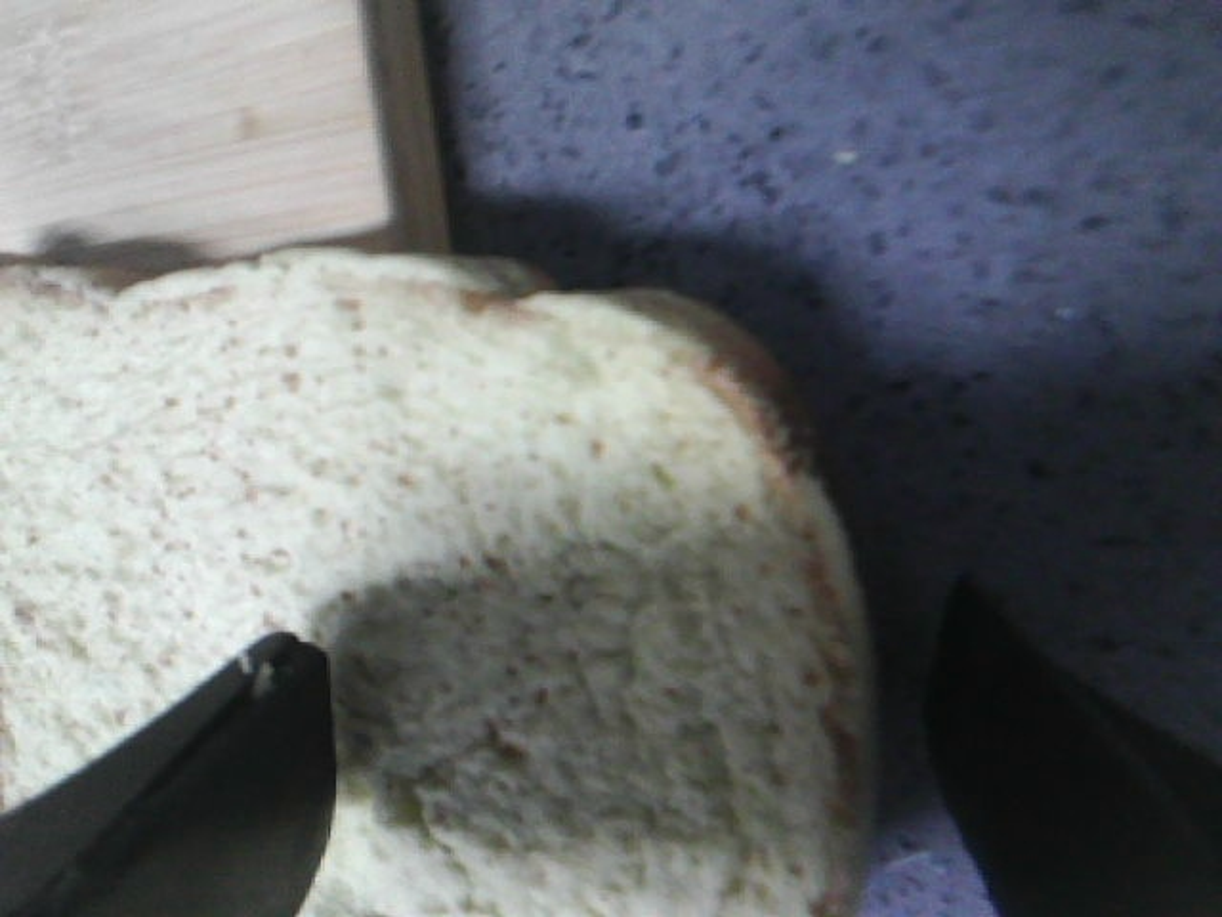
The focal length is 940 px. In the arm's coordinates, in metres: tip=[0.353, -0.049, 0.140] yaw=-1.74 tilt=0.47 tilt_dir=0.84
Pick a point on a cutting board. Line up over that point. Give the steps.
Cutting board: at (176, 128)
Where the gripper would land: (629, 694)
Offset right in the image ~ -0.077 m
Offset up in the image ~ 0.077 m
Image right, in the arm's axes = (cos(yaw), sin(yaw)) = (cos(-1.74), sin(-1.74)) = (-0.168, -0.986)
Image up, in the arm's axes = (-sin(yaw), cos(yaw)) = (0.986, -0.168)
Move = offset right * image right + offset up * image up = -0.077 * (-0.168, -0.986) + 0.077 * (0.986, -0.168) = (0.089, 0.063) m
Goal = tip + move = (0.353, -0.049) + (0.089, 0.063) = (0.442, 0.014) m
Length of the move = sqrt(0.089**2 + 0.063**2) = 0.109 m
Lined up before the move (within 0.02 m)? 0.109 >= 0.02, so no
